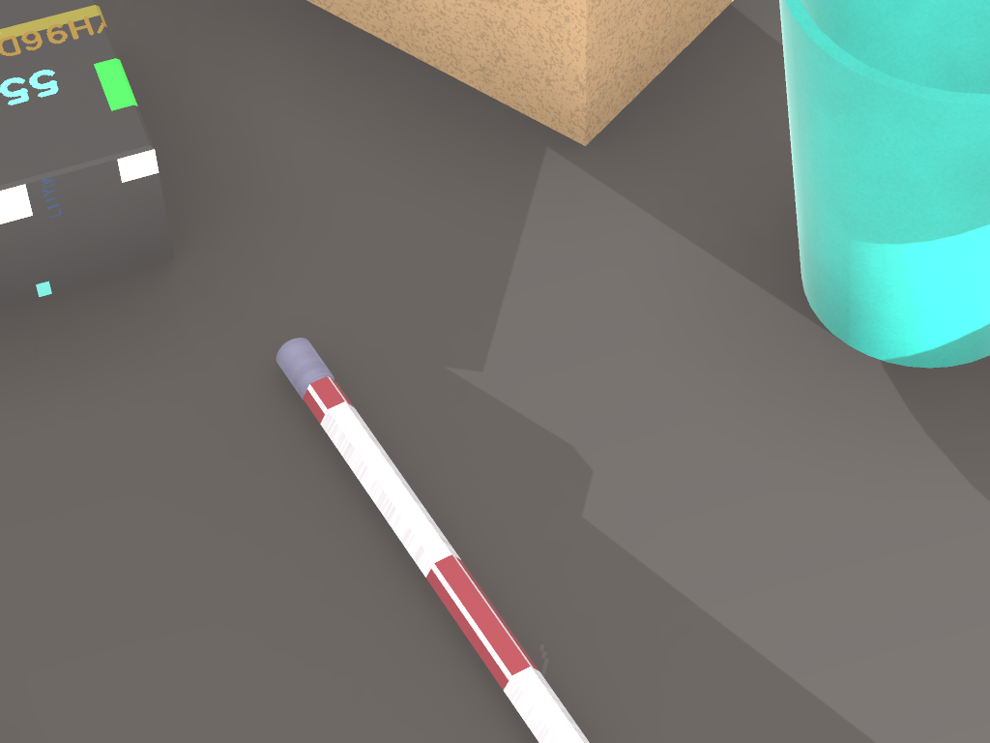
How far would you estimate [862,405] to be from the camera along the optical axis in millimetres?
542

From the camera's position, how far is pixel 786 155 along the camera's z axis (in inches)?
23.21

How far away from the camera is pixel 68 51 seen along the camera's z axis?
0.563 m

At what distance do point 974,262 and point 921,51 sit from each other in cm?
6.0

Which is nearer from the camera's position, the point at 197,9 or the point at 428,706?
the point at 428,706

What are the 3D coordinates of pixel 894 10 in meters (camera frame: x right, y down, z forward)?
(0.086, -0.078, 0.541)

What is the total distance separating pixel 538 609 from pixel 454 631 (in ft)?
0.058

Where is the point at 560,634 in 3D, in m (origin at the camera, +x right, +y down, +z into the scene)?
(0.013, 0.053, 0.506)

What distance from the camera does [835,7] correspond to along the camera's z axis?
531 millimetres

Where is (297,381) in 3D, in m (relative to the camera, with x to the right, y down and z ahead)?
(-0.043, 0.002, 0.542)

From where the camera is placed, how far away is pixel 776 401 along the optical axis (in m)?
0.543

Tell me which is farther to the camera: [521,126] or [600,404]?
[521,126]

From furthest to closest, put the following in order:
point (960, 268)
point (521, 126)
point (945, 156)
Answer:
point (521, 126), point (960, 268), point (945, 156)

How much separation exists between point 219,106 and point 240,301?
0.063 m

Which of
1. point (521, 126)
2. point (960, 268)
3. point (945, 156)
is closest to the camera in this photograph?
point (945, 156)

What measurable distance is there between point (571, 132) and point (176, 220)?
9.5 cm

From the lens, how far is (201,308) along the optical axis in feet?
1.850

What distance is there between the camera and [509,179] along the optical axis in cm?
58.7

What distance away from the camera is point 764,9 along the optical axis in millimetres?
622

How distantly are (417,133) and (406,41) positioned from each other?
0.028 metres

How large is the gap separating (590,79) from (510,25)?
0.074 feet

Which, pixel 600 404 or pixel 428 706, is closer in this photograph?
pixel 428 706

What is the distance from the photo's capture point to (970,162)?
48.5cm
